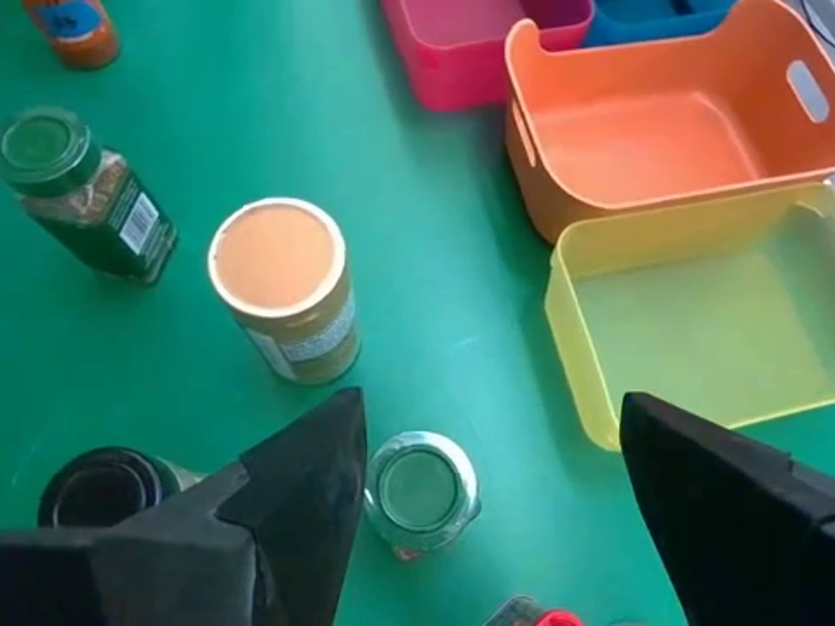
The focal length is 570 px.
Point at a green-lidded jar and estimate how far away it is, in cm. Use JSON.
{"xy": [421, 484], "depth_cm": 21.5}
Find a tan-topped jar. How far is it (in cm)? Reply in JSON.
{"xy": [277, 268], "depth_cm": 24.1}
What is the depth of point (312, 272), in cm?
24.2
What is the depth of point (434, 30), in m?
0.449
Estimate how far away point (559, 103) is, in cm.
41.3
